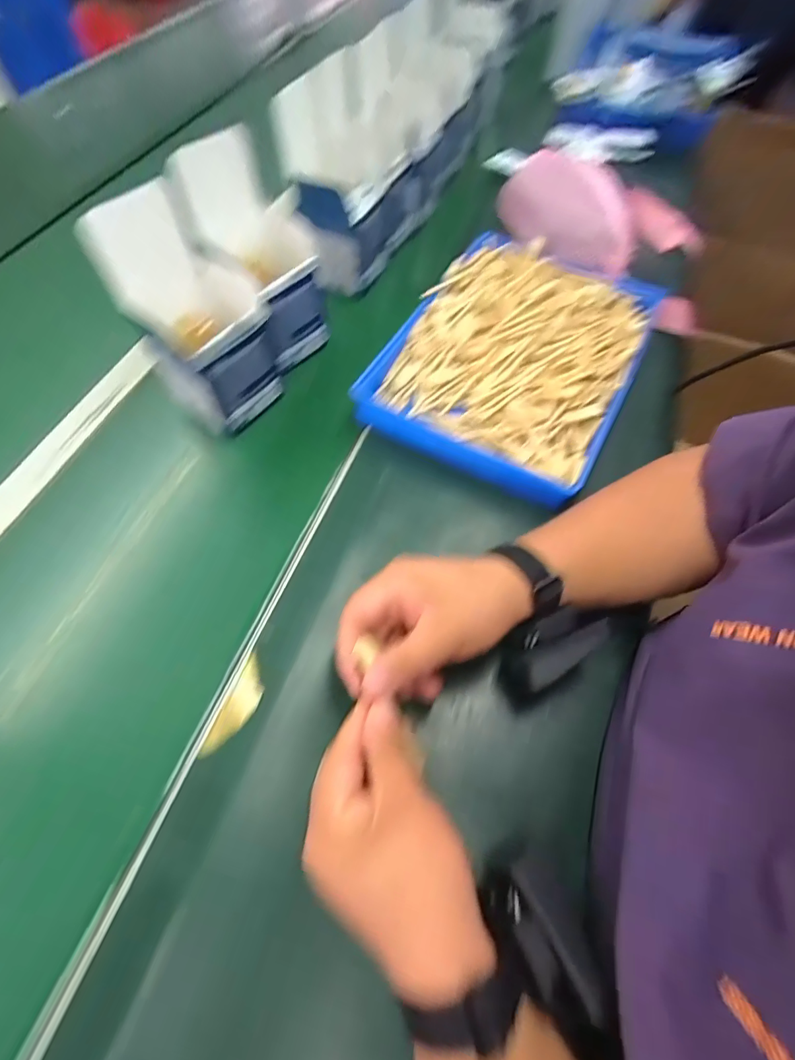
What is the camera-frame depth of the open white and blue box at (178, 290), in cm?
40.7
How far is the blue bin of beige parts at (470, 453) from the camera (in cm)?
47.8
